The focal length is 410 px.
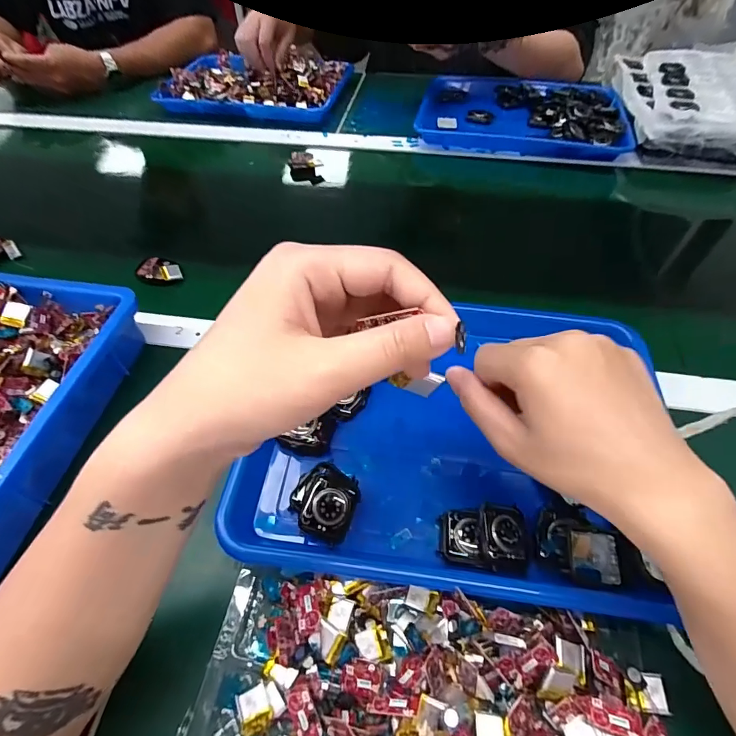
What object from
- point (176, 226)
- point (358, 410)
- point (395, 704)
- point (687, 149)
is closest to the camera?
point (395, 704)

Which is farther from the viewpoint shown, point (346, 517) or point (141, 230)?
point (141, 230)

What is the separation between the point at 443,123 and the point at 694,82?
408 mm

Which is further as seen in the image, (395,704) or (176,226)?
(176,226)

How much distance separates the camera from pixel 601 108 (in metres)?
0.628

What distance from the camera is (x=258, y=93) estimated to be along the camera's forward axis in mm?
738

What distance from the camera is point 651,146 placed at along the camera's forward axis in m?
0.599

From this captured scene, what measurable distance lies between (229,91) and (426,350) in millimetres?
790

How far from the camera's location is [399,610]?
10.82 inches

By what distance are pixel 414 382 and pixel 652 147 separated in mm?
656

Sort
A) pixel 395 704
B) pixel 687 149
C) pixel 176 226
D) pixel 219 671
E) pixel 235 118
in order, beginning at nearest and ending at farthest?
pixel 395 704 → pixel 219 671 → pixel 687 149 → pixel 235 118 → pixel 176 226

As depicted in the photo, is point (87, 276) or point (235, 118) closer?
point (235, 118)

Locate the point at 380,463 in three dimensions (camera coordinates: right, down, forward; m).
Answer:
(0.010, 0.078, 0.335)

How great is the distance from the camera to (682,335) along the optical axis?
2.955 feet

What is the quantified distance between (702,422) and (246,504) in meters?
0.385

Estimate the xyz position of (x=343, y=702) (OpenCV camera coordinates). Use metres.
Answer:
(-0.014, 0.197, 0.243)

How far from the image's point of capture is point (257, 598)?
0.285 m

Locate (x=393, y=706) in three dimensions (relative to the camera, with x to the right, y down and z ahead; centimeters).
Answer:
(1.4, 18.0, 22.0)

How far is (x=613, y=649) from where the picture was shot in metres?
0.264

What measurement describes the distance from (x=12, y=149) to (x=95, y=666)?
1442 mm

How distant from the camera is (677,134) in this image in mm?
586

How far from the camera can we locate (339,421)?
1.127ft

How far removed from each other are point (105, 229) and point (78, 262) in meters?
0.140
